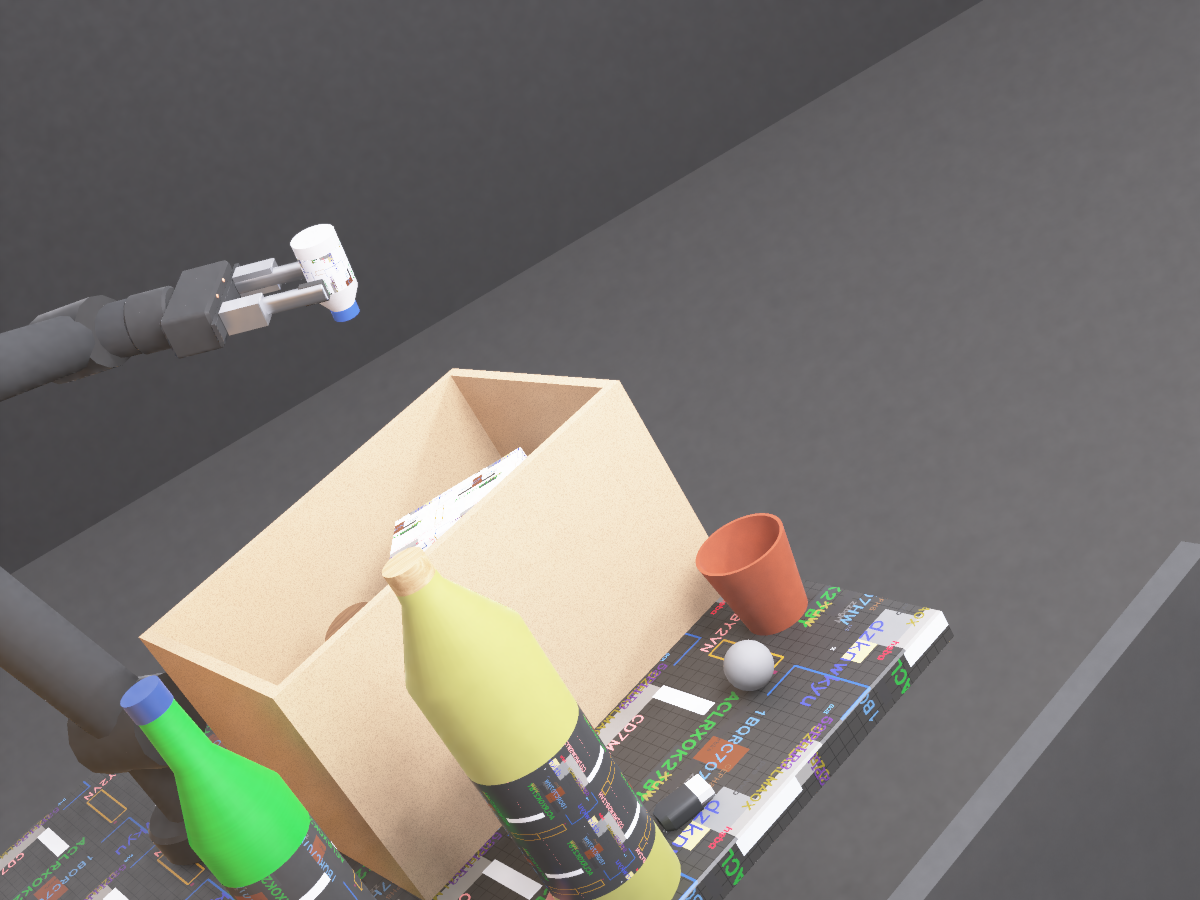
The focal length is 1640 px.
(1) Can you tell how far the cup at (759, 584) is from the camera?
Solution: about 1.30 m
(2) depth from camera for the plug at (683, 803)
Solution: about 1.19 m
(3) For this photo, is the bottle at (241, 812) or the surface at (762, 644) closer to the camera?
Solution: the bottle at (241, 812)
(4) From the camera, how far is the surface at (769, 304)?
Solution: about 3.43 m
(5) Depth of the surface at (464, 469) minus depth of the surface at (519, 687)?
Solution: about 0.50 m
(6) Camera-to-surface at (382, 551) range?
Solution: about 1.50 m
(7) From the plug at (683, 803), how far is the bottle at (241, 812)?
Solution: about 0.31 m
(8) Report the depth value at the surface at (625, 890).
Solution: about 1.11 m
